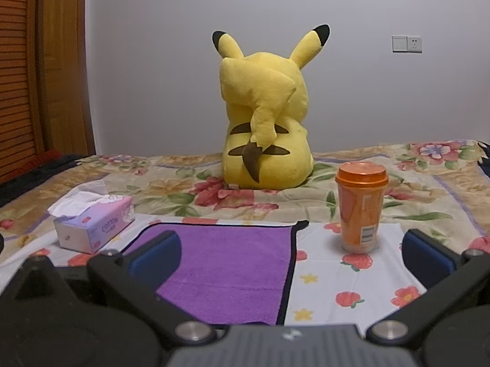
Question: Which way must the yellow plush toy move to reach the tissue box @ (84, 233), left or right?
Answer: left

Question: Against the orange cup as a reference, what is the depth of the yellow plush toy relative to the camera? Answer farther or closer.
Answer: farther

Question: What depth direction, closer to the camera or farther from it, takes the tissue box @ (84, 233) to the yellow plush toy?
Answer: farther

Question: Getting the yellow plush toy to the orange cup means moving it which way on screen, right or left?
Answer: right

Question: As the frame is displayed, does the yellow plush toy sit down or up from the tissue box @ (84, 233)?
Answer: up

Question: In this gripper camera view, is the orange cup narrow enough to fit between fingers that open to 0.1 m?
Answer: yes

